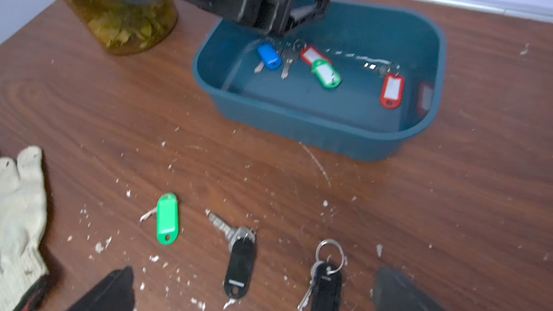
Seen in this image, does the gripper lie right or left of the green-tagged key at <168, 228>?
Right
Which horizontal direction in the frame leads the red-tagged key at <392, 90> to the green-tagged key at <168, 228>?
Left
If the robot picked up the green-tagged key at <168, 228> and carried it over to the red-tagged key at <392, 90>, would it move up or down in the image?
Up
If the gripper were moved 0.36 m forward, would its fingertips pass beyond the red-tagged key at <392, 90>?
Yes
